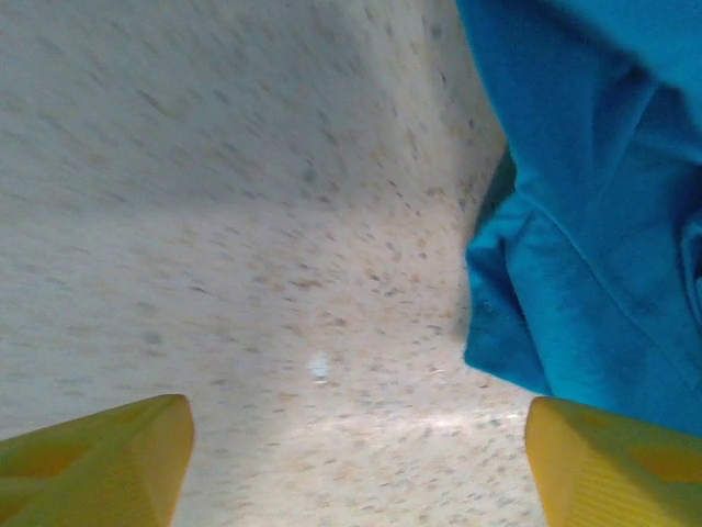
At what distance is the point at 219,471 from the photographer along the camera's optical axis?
0.567ft

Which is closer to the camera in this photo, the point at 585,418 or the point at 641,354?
the point at 585,418

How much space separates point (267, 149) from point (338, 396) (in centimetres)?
9.6

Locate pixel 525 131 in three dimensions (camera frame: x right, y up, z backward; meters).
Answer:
(0.051, 0.038, -0.124)

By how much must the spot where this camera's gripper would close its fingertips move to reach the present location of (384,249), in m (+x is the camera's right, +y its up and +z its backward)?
(0.011, 0.039, -0.060)

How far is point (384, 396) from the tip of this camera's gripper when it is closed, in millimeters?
75

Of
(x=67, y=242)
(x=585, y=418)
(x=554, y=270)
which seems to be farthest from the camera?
(x=67, y=242)

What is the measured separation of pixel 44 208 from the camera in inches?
6.03

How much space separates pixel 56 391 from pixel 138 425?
12.4cm

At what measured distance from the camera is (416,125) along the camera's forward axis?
14.5cm

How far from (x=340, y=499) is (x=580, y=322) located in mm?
117

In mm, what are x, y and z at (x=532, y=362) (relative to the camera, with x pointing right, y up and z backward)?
(62, -34, -145)

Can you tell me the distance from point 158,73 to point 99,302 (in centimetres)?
8.6

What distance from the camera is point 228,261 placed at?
0.156 metres

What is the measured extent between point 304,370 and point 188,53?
0.119 m

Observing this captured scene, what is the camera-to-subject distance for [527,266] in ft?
0.452

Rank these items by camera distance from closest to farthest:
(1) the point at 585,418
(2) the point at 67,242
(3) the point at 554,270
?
(1) the point at 585,418
(3) the point at 554,270
(2) the point at 67,242

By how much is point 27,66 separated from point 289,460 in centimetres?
17.1

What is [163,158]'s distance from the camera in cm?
14.9

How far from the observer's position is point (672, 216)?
14.6cm

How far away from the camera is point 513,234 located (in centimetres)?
13.9

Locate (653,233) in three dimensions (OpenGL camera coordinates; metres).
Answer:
(0.106, 0.010, -0.148)

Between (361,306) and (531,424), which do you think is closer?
(531,424)

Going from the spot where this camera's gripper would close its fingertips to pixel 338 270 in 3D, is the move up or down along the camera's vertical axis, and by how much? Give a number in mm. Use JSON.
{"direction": "up", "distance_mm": 31}

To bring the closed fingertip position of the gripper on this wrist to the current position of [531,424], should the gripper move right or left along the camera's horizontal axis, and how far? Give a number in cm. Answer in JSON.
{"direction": "right", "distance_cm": 3.7}

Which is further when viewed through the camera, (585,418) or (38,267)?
(38,267)

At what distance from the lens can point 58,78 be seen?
0.473 ft
